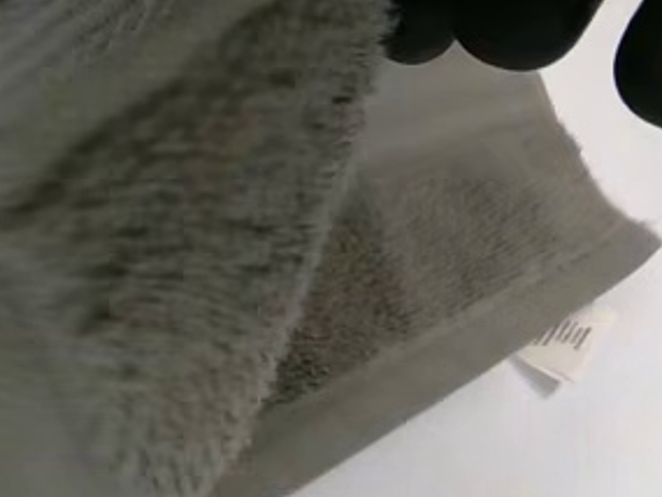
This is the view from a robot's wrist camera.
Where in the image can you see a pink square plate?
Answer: The camera can't see the pink square plate from here.
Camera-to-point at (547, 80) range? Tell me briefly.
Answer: It's about 0.377 m away.
